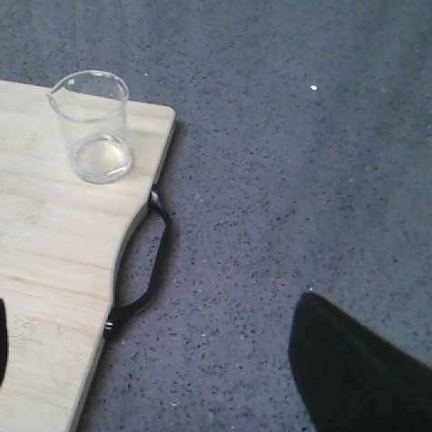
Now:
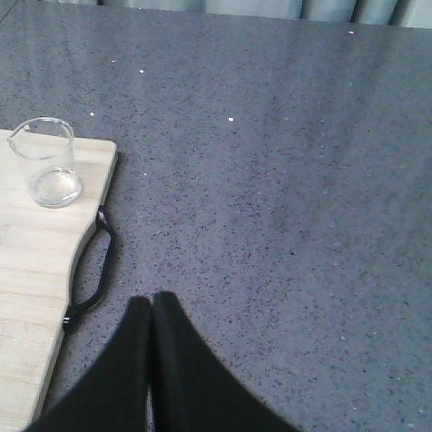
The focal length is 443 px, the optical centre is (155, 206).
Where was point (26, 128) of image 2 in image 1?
[71, 83]
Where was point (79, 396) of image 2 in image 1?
on the gripper
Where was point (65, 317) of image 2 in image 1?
[108, 321]
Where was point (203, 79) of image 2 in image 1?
[279, 39]
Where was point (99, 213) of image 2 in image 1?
[152, 193]
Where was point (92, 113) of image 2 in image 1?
[146, 74]
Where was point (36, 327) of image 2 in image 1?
[71, 332]
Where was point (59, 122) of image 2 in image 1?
[111, 77]
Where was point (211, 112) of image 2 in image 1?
[288, 79]
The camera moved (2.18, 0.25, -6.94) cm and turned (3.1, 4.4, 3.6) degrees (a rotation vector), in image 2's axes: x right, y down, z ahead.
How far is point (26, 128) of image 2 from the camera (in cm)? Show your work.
In image 1: (71, 83)
Lens distortion: small
Without the rotation = (71, 83) rotated by (-3.1, -4.4, -3.6) degrees = (30, 113)
Disparity in y = 113 - 128 = -15 px
Pixels from centre = 113 - 206 = -93 px
Depth = (focal length · move down - pixels from centre · move ahead) / disparity = (443 · 0.25 - (-93) · (-6.94)) / (-15) = (110.75 - 645.42) / (-15) = -534.67 / (-15) = 35.6 cm
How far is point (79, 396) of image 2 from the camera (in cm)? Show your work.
In image 1: it moves with the camera, so can't triangulate
Depth by eye ≈ 7.2 cm
